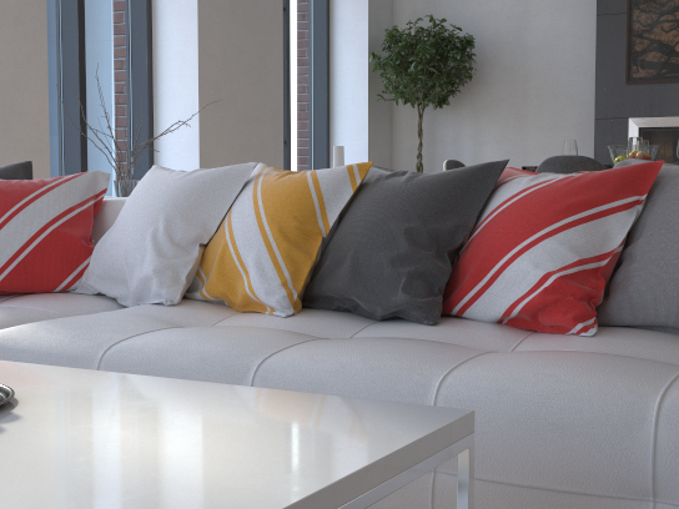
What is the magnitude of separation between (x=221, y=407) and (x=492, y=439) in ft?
1.96

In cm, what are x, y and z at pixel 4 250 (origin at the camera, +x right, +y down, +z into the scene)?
(-102, -1, 335)

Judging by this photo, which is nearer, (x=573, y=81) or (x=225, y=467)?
(x=225, y=467)

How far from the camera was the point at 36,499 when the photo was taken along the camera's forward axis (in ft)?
3.93

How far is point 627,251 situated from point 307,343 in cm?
80

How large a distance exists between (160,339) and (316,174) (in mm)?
757

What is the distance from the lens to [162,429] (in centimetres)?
153

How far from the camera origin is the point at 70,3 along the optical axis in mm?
6219

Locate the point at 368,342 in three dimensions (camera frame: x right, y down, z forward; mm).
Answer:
(64, 192, 2410)

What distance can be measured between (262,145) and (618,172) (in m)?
4.83

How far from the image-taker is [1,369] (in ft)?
6.58

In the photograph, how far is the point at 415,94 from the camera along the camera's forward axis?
8333mm

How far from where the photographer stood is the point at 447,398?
6.89ft

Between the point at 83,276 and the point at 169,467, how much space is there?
2.13 metres

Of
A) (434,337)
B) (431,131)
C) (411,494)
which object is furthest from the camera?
(431,131)

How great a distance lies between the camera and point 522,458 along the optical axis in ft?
6.62

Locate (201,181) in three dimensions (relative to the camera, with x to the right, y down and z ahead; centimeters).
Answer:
(-40, -21, 322)

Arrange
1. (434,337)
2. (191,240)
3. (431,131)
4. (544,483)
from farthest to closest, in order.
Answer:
1. (431,131)
2. (191,240)
3. (434,337)
4. (544,483)

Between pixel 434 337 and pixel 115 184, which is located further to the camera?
pixel 115 184

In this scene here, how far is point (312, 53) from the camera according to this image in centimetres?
883

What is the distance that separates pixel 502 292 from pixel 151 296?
1.03 m

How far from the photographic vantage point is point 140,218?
3.22 m

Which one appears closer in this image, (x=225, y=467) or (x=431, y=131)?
(x=225, y=467)
